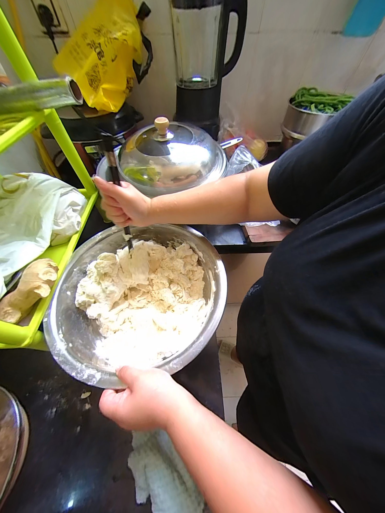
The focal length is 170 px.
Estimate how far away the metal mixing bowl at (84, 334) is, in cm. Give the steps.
Endpoints: (48, 306), (225, 306)
Actual size ≈ 39.3 cm
Apparent size = 225 − 48 = 177 px
Depth = focal length × actual size ÷ apparent size = 170 × 39.3 ÷ 177 = 37.7 cm
